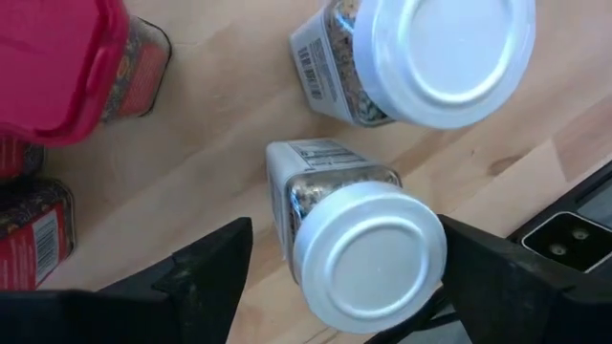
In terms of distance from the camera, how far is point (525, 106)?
212 mm

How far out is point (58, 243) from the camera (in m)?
0.15

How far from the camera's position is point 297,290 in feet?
0.69

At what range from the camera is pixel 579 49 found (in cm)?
20.9

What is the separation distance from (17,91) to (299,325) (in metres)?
0.20

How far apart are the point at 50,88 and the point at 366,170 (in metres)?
0.09

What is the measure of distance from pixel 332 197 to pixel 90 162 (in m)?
0.14

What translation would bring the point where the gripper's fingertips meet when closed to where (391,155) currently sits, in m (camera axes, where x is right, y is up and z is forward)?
(0.043, 0.031, 0.090)

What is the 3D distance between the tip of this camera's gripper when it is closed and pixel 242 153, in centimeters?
8.9

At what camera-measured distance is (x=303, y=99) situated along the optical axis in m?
0.18

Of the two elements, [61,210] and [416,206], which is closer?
[416,206]

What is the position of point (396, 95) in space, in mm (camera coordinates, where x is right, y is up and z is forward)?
(21, 19, 74)

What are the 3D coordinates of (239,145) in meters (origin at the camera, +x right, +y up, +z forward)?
(-0.039, 0.016, 0.176)

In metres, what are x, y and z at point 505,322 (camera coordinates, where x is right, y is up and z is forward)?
(0.044, -0.033, 0.069)

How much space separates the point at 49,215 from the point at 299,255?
0.13 m

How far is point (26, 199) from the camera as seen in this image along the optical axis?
13.6cm

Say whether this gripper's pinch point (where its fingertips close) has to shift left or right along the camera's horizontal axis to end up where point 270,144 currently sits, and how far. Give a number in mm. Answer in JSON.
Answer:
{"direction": "left", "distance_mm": 31}

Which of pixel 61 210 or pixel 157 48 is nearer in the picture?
pixel 157 48

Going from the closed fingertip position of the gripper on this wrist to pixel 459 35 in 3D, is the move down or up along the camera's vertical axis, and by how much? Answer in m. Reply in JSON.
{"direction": "up", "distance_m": 0.052}

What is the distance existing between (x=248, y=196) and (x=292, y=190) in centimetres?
9.4

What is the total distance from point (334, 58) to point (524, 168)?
196 mm

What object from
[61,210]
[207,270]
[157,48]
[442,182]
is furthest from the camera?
[442,182]

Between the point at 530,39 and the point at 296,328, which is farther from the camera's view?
the point at 296,328

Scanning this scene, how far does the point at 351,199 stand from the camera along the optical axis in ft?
0.26

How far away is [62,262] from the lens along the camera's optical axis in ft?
0.56

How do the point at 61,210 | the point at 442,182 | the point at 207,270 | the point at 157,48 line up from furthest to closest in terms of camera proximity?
the point at 442,182
the point at 61,210
the point at 157,48
the point at 207,270

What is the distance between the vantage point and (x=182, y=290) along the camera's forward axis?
6.1 cm
